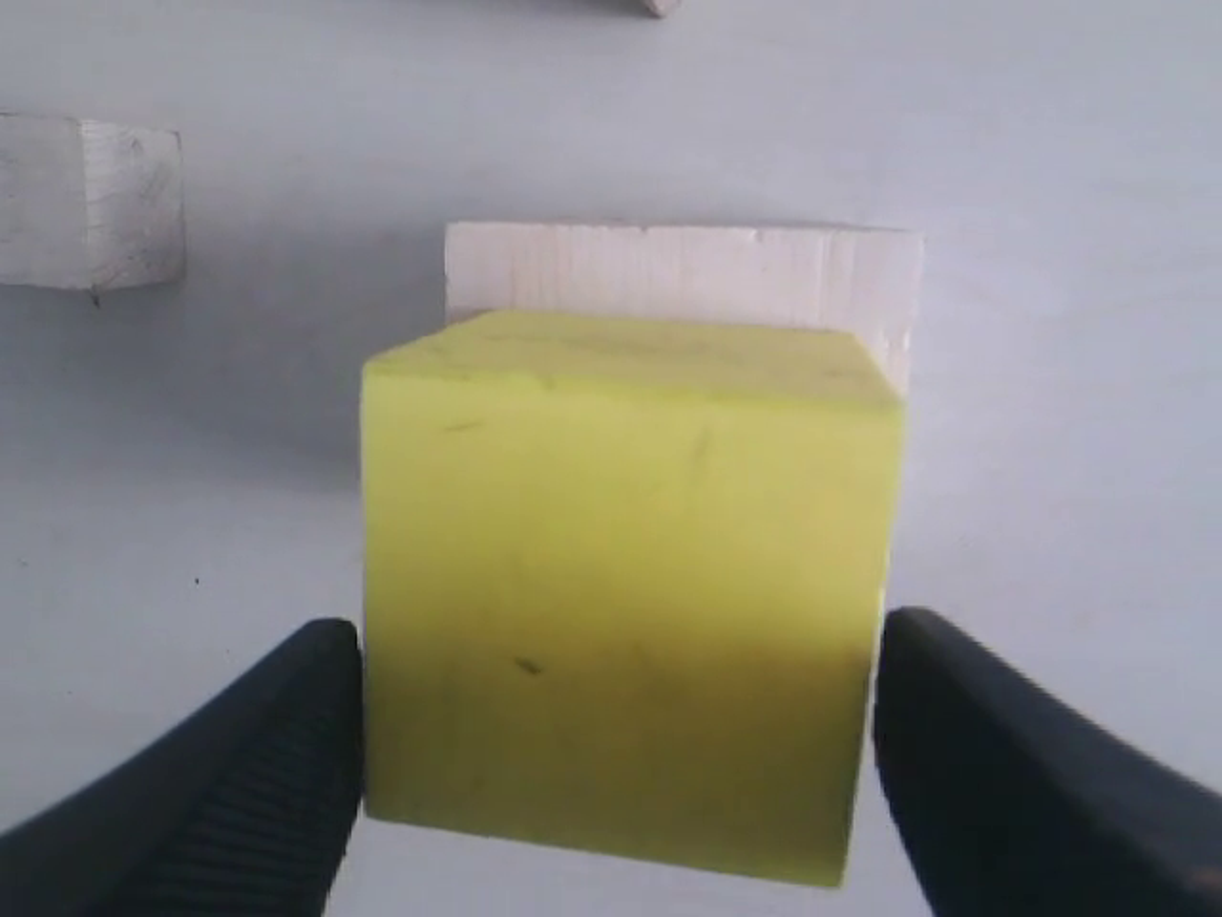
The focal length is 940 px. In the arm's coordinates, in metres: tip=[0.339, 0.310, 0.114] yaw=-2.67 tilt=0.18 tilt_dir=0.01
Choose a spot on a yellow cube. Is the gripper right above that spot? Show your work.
Yellow cube: at (631, 516)
Spot straight below the gripper: (621, 686)
Offset right in the image ≈ 0.002 m
Offset up in the image ≈ 0.027 m
Image right, in the arm's axes = (cos(yaw), sin(yaw)) = (cos(-2.67), sin(-2.67)) = (-0.891, -0.454)
Image up, in the arm's axes = (-sin(yaw), cos(yaw)) = (0.454, -0.891)
Move = offset right × image right + offset up × image up = 0.002 × (-0.891, -0.454) + 0.027 × (0.454, -0.891) = (0.010, -0.025) m
New position = tip + move = (0.339, 0.310) + (0.010, -0.025) = (0.349, 0.285) m
Length of the move = √(0.010² + (-0.025)²) = 0.027 m
Lined up (within 0.02 m)? 0.027 ≥ 0.02, so no
